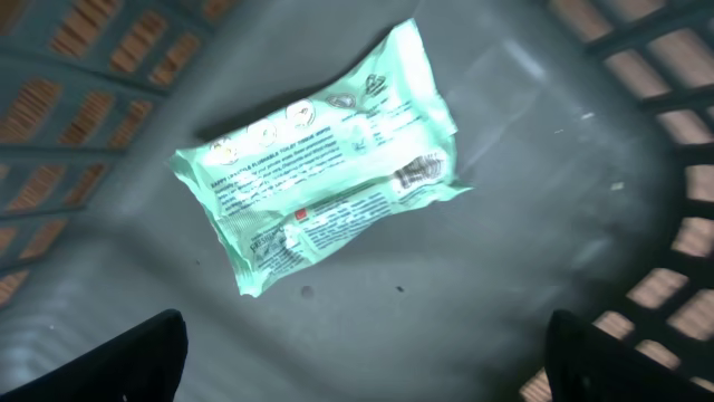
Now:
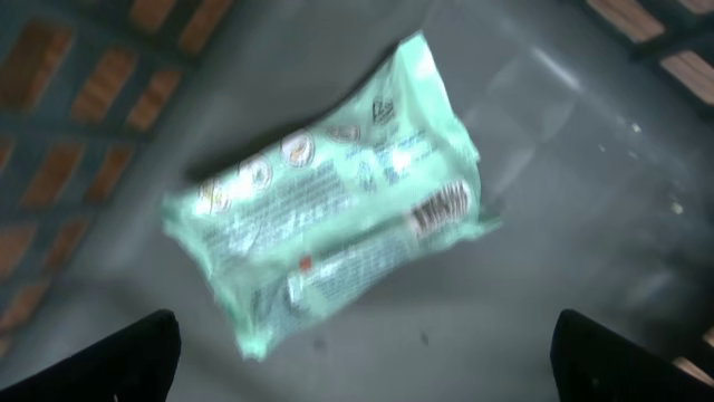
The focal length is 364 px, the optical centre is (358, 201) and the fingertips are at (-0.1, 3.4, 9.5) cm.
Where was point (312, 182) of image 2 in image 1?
[311, 141]
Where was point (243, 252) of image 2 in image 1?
[246, 200]
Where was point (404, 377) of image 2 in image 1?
[380, 323]
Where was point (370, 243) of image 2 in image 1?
[358, 198]
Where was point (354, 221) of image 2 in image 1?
[345, 177]
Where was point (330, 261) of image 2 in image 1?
[323, 212]
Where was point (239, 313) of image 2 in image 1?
[240, 253]
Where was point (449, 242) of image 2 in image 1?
[425, 202]
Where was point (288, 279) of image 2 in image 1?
[284, 226]
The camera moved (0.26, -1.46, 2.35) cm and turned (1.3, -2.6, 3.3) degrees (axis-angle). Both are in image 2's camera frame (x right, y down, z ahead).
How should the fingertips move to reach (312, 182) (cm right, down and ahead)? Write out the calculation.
In image 1: (311, 141)
Lens distortion: small
Corrected for the turn = (311, 141) rotated by (-1.3, 2.6, -3.3) degrees = (325, 152)
Shift in y = 152 − 182 = -30 px
Pixels from centre = 152 − 201 = -49 px
Depth = (focal length × move down − pixels from centre × move ahead) / shift = (364 × (-1.46) − (-49) × 2.35) / (-30) = (-531.44 − (-115.15)) / (-30) = -416.29 / (-30) = 13.9 cm
Right of the camera = (x − centre x) × depth / focal length = (312 − 358) × 13.9 / 364 = -1.8 cm
Down from the camera = (y − centre y) × depth / focal length = (182 − 201) × 13.9 / 364 = -0.7 cm
From the fingertips = (right, down, depth) − fingertips = (-1.8, -0.7, 13.9) − (-0.1, 3.4, 9.5) = (-1.7, -4.1, 4.4) cm
Is that point where the fingertips would close? no
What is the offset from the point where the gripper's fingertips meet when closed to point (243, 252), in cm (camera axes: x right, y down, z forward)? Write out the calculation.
In image 1: (246, 200)
Lens distortion: small
Corrected for the turn = (246, 200) rotated by (-1.3, 2.6, -3.3) degrees = (264, 214)
Shift in y = 214 − 252 = -38 px
Pixels from centre = 214 − 201 = 13 px
Depth = (focal length × move down − pixels from centre × move ahead) / shift = (364 × (-1.46) − 13 × 2.35) / (-38) = (-531.44 − 30.55) / (-38) = -561.99 / (-38) = 14.8 cm
Right of the camera = (x − centre x) × depth / focal length = (243 − 358) × 14.8 / 364 = -4.7 cm
Down from the camera = (y − centre y) × depth / focal length = (252 − 201) × 14.8 / 364 = 2.1 cm
From the fingertips = (right, down, depth) − fingertips = (-4.7, 2.1, 14.8) − (-0.1, 3.4, 9.5) = (-4.6, -1.3, 5.3) cm
Is that point where the fingertips would close? no
